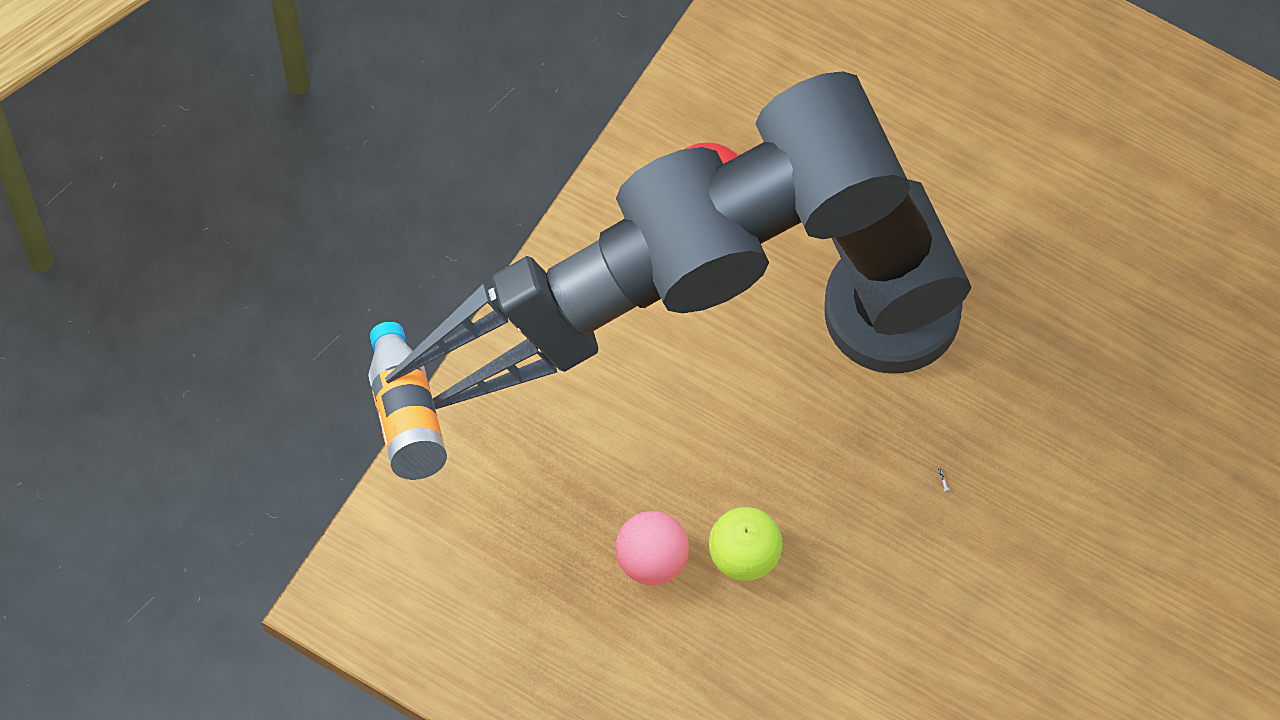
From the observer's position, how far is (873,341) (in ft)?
12.234

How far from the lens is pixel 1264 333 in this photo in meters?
3.767

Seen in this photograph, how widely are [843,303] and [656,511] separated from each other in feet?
0.896

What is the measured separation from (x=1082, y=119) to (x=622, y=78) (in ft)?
3.758

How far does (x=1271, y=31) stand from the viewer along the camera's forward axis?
4926 millimetres

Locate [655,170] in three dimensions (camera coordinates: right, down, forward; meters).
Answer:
(0.013, -0.159, 3.408)

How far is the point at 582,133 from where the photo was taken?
487.9 cm

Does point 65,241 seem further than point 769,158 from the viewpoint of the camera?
Yes

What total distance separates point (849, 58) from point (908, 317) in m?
0.341

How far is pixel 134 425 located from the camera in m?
4.731

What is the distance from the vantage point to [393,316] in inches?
188.35

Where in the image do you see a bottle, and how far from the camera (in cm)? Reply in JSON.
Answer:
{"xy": [405, 408], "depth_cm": 346.1}

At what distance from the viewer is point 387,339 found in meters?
3.530

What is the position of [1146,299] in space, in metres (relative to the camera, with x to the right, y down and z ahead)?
(0.473, -0.056, 3.782)

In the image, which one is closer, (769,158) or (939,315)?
(769,158)

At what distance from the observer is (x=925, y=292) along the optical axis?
3.622 meters

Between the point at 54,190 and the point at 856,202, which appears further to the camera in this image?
the point at 54,190

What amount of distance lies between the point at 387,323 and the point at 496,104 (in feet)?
4.536
